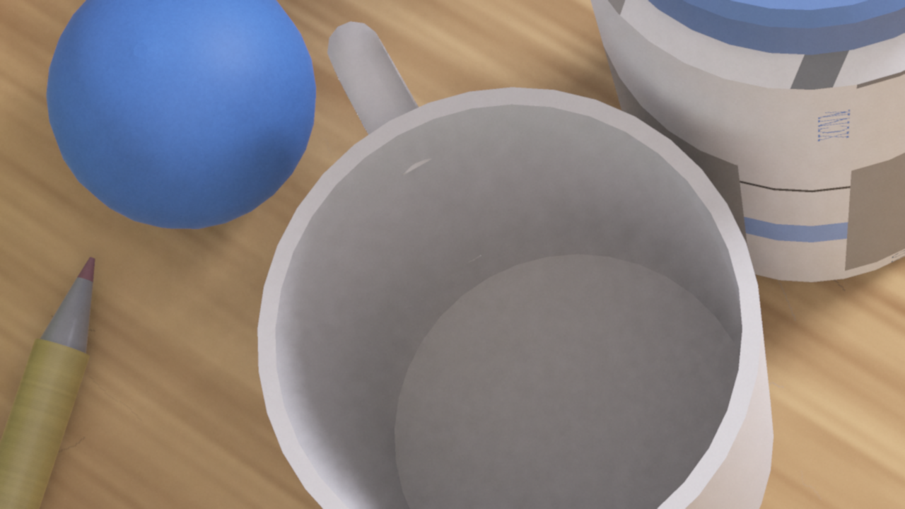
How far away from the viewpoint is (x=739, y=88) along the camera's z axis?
30.9 centimetres

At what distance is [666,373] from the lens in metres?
0.424

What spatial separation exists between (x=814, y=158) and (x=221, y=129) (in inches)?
5.01

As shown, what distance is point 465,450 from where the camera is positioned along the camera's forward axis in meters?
0.427

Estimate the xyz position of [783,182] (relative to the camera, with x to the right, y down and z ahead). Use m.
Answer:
(0.058, -0.013, 0.353)

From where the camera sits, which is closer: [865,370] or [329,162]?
[865,370]

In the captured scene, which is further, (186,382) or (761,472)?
(186,382)

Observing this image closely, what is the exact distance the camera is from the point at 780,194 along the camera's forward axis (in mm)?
360

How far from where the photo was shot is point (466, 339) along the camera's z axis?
1.420ft

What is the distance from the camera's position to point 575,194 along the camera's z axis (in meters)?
0.387

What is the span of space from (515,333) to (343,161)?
0.102 metres

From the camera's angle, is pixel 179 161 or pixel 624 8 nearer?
pixel 624 8

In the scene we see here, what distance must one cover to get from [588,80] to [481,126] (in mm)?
104

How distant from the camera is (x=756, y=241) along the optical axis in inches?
15.63

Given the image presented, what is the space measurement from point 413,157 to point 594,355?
9.2 cm

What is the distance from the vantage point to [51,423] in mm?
437

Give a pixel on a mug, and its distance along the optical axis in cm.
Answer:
[512, 311], 43.3 cm

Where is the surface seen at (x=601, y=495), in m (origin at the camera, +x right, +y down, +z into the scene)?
(0.031, 0.050, 0.420)
